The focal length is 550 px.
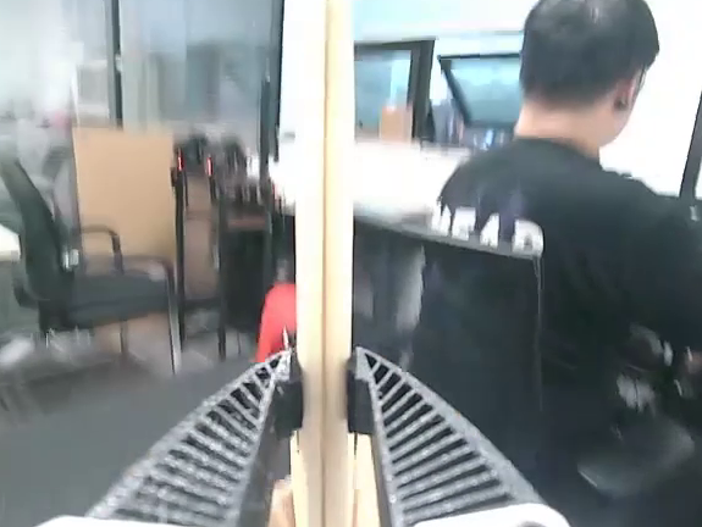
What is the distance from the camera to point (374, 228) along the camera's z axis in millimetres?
778

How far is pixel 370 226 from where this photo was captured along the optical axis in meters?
0.780

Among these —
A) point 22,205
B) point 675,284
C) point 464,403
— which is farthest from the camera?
point 22,205

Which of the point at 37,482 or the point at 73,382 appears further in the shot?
the point at 73,382

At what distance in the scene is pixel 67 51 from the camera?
248.6 cm

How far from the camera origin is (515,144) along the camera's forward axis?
721 millimetres

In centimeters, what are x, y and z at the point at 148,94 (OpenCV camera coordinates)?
(-97.4, -81.3, 268.8)

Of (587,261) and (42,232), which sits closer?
(587,261)

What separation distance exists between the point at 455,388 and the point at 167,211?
1.435 m

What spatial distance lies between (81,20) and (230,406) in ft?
9.483

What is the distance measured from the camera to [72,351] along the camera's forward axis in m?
1.757

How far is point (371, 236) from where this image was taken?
786 mm

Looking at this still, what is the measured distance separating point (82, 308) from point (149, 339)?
470 mm

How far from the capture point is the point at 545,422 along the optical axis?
69.9cm

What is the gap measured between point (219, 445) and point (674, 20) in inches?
77.91

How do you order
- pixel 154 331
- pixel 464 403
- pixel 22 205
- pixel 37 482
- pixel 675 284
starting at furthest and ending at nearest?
pixel 154 331 → pixel 22 205 → pixel 464 403 → pixel 675 284 → pixel 37 482

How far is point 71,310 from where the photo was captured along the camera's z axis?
4.615 feet

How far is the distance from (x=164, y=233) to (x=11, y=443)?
1.442 metres

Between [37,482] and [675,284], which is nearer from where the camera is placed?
[37,482]

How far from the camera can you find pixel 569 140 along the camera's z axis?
27.75 inches

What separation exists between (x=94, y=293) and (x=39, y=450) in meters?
1.025

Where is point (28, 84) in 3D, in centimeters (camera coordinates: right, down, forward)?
(-139.4, -77.4, 242.1)

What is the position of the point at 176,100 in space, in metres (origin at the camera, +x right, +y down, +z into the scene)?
(-0.859, -0.802, 2.748)
